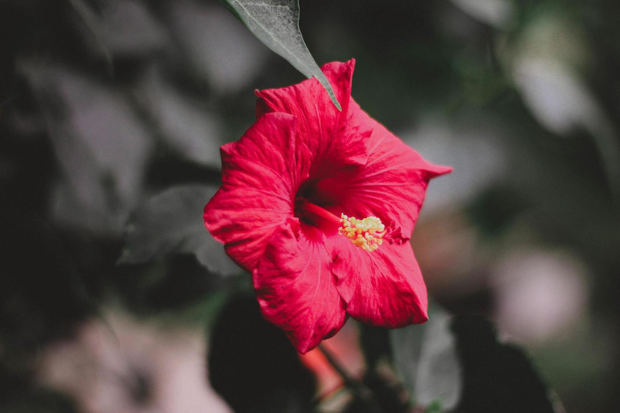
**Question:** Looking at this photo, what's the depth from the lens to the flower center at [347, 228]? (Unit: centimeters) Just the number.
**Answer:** 26.9

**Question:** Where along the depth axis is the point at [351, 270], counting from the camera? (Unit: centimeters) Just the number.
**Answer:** 26.1

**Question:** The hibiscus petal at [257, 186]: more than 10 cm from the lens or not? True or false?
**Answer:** true

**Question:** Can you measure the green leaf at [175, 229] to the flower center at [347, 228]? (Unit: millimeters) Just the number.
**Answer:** 78

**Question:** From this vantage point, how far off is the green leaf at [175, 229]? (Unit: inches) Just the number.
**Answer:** 11.4

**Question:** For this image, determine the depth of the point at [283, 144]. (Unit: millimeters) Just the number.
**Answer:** 243

